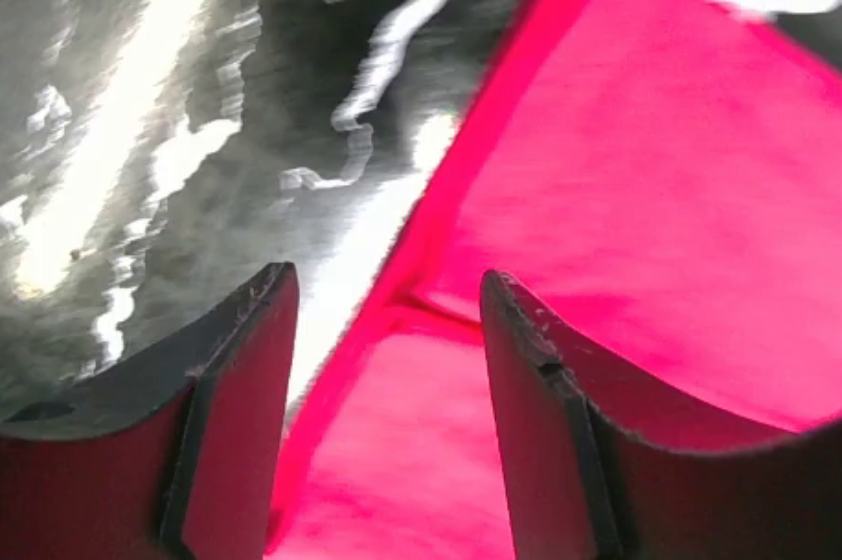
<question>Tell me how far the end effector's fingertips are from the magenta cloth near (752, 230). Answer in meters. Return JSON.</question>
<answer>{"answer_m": 0.140}</answer>
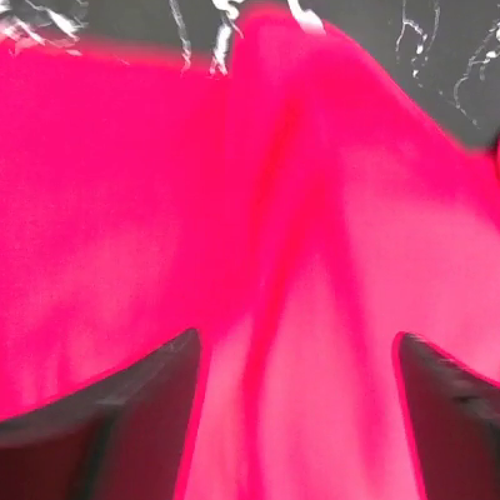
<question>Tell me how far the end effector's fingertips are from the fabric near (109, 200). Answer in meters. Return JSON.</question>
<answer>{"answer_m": 0.164}</answer>
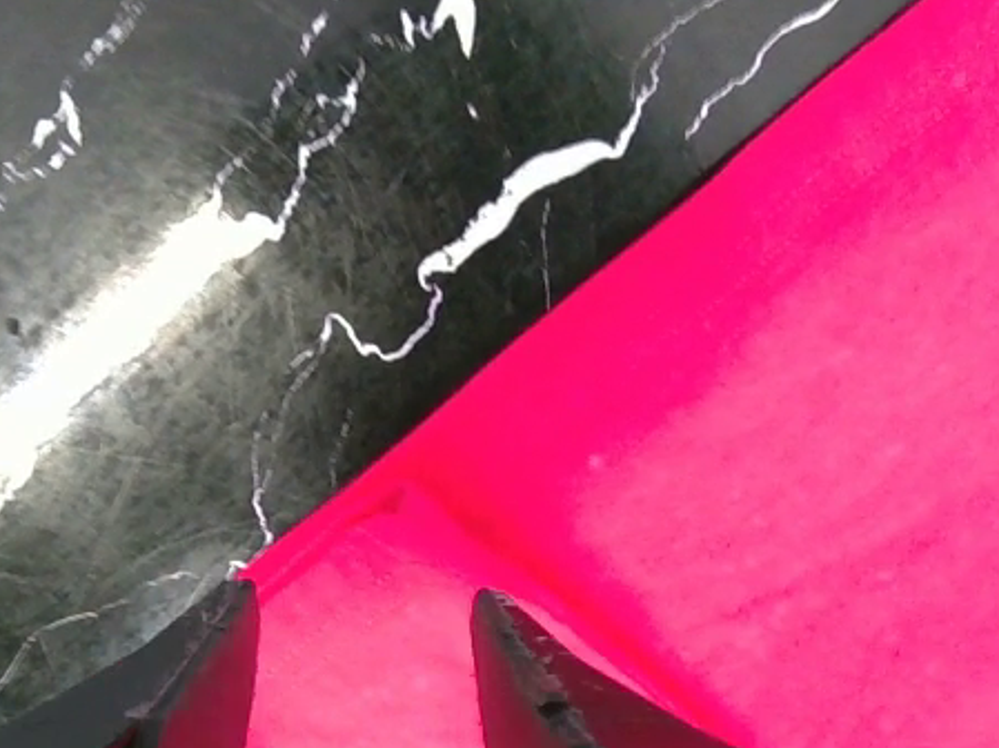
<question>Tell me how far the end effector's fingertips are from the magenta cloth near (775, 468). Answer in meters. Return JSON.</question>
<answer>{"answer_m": 0.113}</answer>
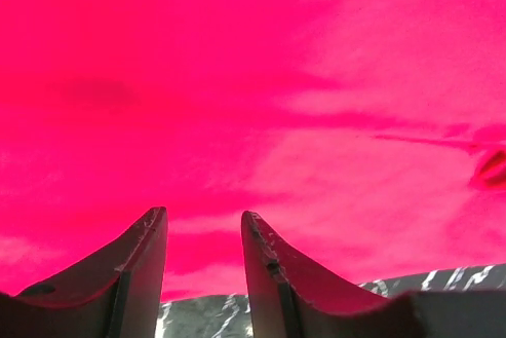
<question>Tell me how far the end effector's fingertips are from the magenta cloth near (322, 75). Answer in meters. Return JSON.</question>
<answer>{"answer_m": 0.119}</answer>
